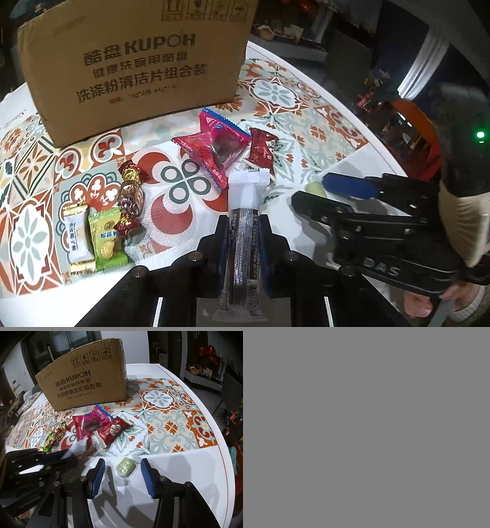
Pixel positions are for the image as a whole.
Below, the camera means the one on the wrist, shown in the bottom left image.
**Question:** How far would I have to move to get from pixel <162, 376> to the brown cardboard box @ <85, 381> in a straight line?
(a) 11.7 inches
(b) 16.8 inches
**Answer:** (a) 11.7 inches

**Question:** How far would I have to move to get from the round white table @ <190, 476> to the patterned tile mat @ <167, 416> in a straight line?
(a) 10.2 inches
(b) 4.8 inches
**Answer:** (b) 4.8 inches

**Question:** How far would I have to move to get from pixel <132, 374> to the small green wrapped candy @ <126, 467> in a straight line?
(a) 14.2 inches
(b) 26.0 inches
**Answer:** (a) 14.2 inches

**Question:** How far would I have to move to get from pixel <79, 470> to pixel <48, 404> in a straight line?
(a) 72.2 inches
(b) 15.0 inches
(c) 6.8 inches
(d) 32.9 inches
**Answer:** (b) 15.0 inches

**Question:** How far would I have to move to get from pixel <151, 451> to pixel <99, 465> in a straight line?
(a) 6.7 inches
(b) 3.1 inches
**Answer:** (b) 3.1 inches

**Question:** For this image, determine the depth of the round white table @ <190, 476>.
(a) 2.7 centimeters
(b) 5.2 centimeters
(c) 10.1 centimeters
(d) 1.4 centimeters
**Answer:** (c) 10.1 centimeters

